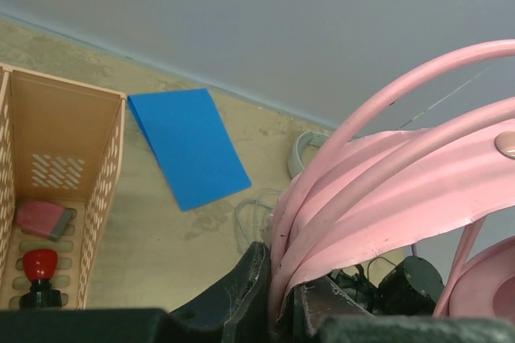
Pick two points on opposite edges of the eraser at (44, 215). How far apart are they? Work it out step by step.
Physical span ≈ 4.5 cm
Opposite edges: (38, 235), (49, 202)
Apparent span = sqrt((49 - 38)^2 + (235 - 202)^2) = 35 px
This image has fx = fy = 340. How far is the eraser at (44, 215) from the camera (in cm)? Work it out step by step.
Distance from the camera = focal length * physical span / apparent span = 340 * 4.5 / 35 = 43.7 cm
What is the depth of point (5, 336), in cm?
3.2
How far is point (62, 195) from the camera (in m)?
0.460
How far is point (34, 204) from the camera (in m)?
0.440
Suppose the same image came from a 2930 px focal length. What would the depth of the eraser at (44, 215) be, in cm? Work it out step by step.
Distance from the camera = focal length * physical span / apparent span = 2930 * 4.5 / 35 = 376.7 cm
